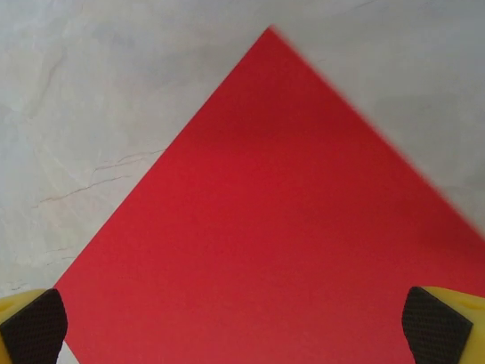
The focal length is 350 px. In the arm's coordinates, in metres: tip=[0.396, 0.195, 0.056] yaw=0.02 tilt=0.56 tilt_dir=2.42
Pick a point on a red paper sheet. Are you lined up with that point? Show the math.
Red paper sheet: at (259, 262)
Spot straight below the gripper: (281, 257)
Error right in the image ≈ -0.009 m
Error up in the image ≈ -0.003 m
Image right, in the arm's axes = (cos(yaw), sin(yaw)) = (cos(0.02), sin(0.02)) = (1.000, 0.020)
Image up, in the arm's axes = (-sin(yaw), cos(yaw)) = (-0.020, 1.000)
Move = error right × image right + error up × image up = -0.009 × (1.000, 0.020) + (-0.003) × (-0.020, 1.000) = (-0.009, -0.003) m
Goal = tip + move = (0.396, 0.195) + (-0.009, -0.003) = (0.387, 0.192) m
Length of the move = √((-0.009)² + (-0.003)²) = 0.009 m
Lined up (within 0.02 m)? 0.009 < 0.02, so yes
